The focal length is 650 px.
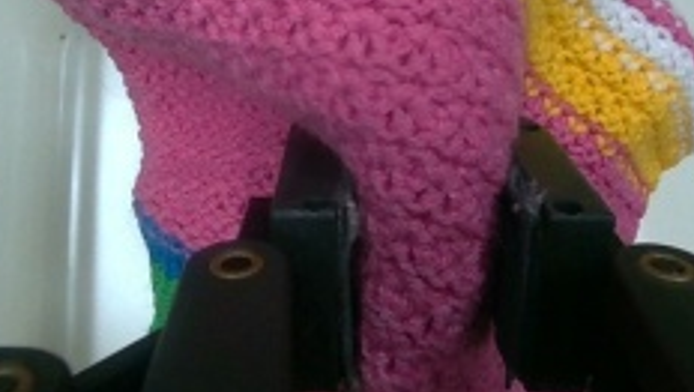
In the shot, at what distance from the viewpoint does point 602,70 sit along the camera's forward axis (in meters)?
0.10

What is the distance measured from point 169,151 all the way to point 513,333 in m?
0.06

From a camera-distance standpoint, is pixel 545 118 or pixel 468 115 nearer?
pixel 468 115

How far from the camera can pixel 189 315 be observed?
6.4 centimetres

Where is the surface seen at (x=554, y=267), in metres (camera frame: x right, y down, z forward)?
(0.024, 0.008, 0.075)

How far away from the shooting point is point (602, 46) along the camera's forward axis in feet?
0.33

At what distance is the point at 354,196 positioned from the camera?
0.265ft

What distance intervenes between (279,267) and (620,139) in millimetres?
66

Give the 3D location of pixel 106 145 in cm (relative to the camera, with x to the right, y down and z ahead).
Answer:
(-10.2, -2.2, 27.6)

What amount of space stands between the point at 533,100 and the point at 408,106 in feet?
0.11

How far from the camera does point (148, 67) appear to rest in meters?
0.09

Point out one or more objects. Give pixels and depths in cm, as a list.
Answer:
- striped knitted cloth (360, 13): 7.3 cm

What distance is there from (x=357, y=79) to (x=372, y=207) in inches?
0.63

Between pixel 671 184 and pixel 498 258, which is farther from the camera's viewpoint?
pixel 671 184

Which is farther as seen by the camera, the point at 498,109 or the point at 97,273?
the point at 97,273

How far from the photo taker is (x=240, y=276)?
69mm

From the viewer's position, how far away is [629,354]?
0.222ft

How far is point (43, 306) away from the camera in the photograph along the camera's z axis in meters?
0.26
